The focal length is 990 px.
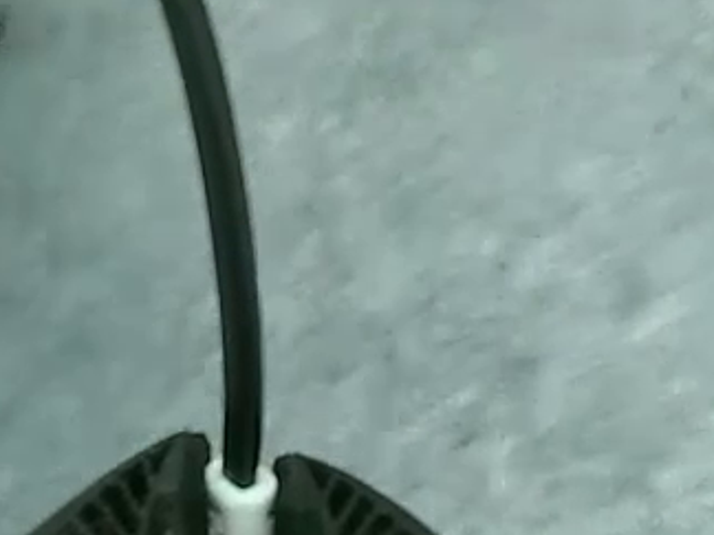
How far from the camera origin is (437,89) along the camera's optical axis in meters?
0.221

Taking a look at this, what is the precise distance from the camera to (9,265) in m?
0.237

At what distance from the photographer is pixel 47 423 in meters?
0.237

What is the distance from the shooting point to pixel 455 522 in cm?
22.4

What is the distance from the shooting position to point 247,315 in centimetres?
11.5

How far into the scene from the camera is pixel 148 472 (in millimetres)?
115

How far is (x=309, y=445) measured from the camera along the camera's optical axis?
22.8 centimetres

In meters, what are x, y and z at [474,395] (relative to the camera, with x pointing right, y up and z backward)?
(0.026, -0.029, -0.222)

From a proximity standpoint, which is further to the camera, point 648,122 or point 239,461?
point 648,122

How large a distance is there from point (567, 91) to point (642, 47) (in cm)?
1.8

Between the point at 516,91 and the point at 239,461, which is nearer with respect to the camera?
the point at 239,461

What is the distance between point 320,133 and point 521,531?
3.94 inches

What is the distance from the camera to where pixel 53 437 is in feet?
0.777

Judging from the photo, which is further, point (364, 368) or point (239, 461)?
point (364, 368)

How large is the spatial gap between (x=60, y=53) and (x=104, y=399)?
83 millimetres

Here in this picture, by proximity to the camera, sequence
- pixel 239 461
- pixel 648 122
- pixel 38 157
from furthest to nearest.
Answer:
1. pixel 38 157
2. pixel 648 122
3. pixel 239 461

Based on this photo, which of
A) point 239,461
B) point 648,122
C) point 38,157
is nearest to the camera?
point 239,461

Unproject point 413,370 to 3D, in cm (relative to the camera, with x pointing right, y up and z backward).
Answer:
(1.3, -2.3, -22.4)

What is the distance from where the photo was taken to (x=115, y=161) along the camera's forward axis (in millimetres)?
232

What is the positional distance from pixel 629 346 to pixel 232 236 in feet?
0.424

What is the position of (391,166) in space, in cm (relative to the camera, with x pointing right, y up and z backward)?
(0.8, 2.3, -22.3)

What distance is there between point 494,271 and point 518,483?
47 mm

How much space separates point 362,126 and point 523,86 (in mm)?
36
